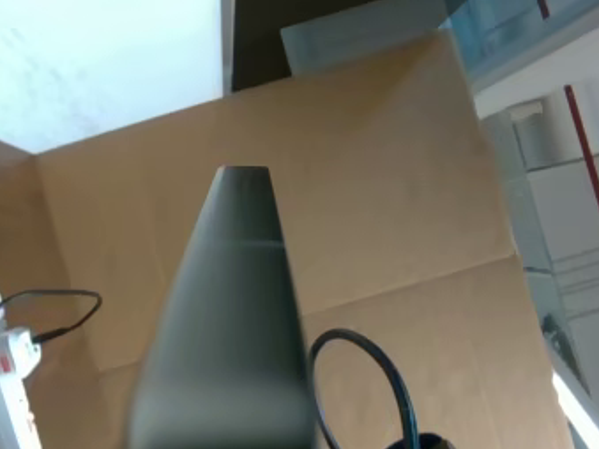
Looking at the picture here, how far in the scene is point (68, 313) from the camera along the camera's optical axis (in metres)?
0.93

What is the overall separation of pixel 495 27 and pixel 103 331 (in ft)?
10.11

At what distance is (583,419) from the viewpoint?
3020mm

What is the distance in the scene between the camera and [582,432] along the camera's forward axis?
3.02 meters

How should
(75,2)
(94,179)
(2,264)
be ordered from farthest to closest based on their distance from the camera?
(94,179), (2,264), (75,2)

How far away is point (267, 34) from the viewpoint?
104.1 cm

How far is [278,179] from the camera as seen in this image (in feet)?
3.35

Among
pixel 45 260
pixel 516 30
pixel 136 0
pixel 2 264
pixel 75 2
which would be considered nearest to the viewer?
pixel 75 2

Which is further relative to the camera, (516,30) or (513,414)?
(516,30)

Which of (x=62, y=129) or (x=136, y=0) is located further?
(x=62, y=129)

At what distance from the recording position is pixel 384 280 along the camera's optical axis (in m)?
1.04

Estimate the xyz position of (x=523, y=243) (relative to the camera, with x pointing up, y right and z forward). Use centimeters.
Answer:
(-10.0, 117.3, 324.4)

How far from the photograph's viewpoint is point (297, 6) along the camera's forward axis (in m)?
1.00

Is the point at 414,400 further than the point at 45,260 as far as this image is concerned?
Yes

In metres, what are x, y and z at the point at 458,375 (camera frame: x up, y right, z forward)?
(-0.266, 0.274, 1.051)

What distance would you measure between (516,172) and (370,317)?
257.9 centimetres

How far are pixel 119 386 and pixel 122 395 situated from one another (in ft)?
0.06

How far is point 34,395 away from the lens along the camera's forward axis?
69.7 centimetres

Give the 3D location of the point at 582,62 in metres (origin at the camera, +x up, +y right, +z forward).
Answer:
(0.764, 1.318, 2.931)

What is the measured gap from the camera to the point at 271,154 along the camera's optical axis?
1.02 metres

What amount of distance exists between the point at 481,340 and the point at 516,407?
13.3cm

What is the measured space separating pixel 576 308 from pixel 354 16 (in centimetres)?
266.1

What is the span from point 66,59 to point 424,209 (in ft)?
2.17
